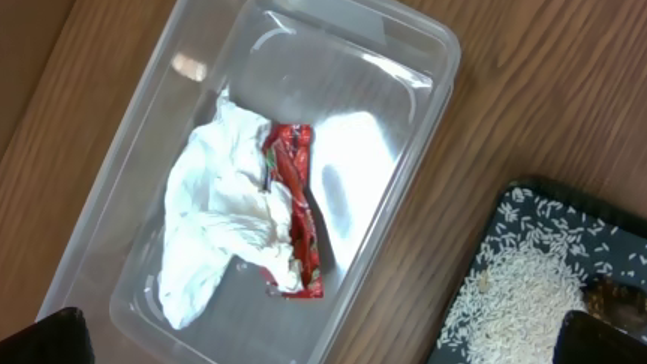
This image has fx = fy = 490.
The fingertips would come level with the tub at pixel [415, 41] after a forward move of 249 mm.
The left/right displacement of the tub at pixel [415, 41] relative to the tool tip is 60 mm right.
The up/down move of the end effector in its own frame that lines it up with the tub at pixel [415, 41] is 9 mm up.
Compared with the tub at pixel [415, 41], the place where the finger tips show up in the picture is lower.
